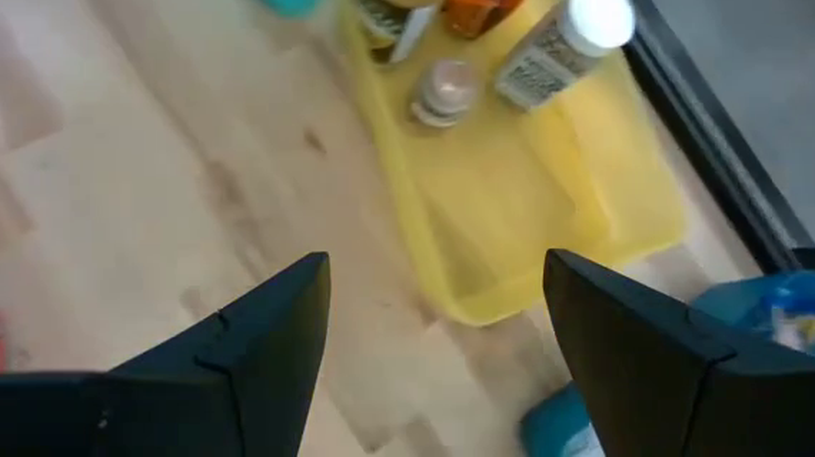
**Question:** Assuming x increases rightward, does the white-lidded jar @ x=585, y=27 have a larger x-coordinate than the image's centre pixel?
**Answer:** yes

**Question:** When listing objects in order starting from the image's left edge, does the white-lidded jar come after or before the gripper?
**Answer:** after

